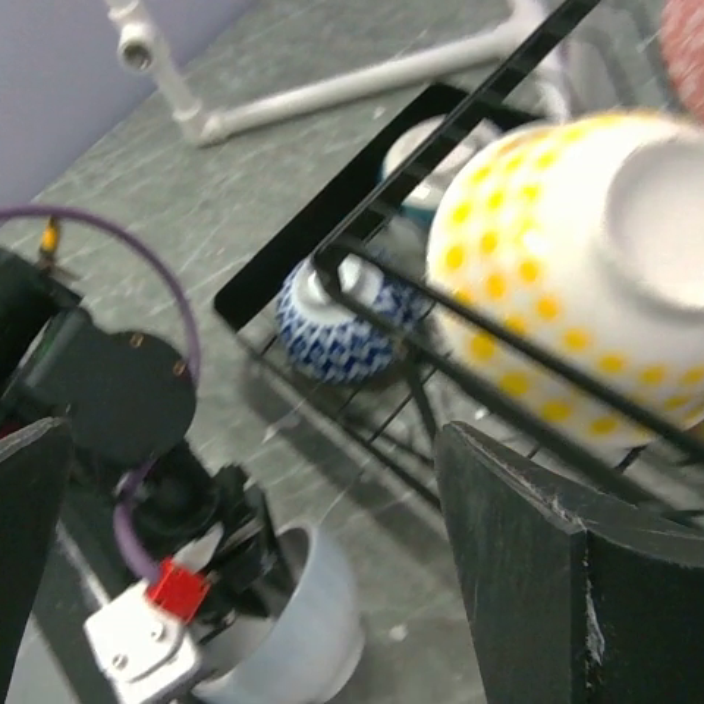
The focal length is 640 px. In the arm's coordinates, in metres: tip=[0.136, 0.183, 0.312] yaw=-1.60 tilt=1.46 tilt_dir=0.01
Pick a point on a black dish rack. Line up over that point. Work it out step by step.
Black dish rack: pixel (392, 395)
Spot straight below the gripper: (454, 636)
Gap right in the picture: about -0.021 m
Gap up in the picture: about 0.172 m
Picture right, in the arm's axes = (cos(yaw), sin(yaw)) = (cos(-1.60), sin(-1.60)) = (-0.029, -1.000)
Picture up, in the arm's axes = (-sin(yaw), cos(yaw)) = (1.000, -0.029)
Move = gap right * picture right + gap up * picture up = -0.021 * (-0.029, -1.000) + 0.172 * (1.000, -0.029) = (0.173, 0.016) m
Target = tip + move = (0.136, 0.183) + (0.173, 0.016) = (0.309, 0.199) m
Distance to move = sqrt(0.173^2 + 0.016^2) = 0.174 m
Lined up before the move (within 0.02 m)? 0.174 >= 0.02, so no
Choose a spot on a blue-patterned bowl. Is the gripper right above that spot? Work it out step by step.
Blue-patterned bowl: pixel (341, 351)
Spot straight below the gripper: (454, 636)
Gap right in the picture: about -0.045 m
Gap up in the picture: about 0.187 m
Picture right, in the arm's axes = (cos(yaw), sin(yaw)) = (cos(-1.60), sin(-1.60)) = (-0.029, -1.000)
Picture up, in the arm's axes = (-sin(yaw), cos(yaw)) = (1.000, -0.029)
Move = gap right * picture right + gap up * picture up = -0.045 * (-0.029, -1.000) + 0.187 * (1.000, -0.029) = (0.188, 0.040) m
Target = tip + move = (0.136, 0.183) + (0.188, 0.040) = (0.324, 0.223) m
Distance to move = sqrt(0.188^2 + 0.040^2) = 0.192 m
Lined up (within 0.02 m)? 0.192 >= 0.02, so no
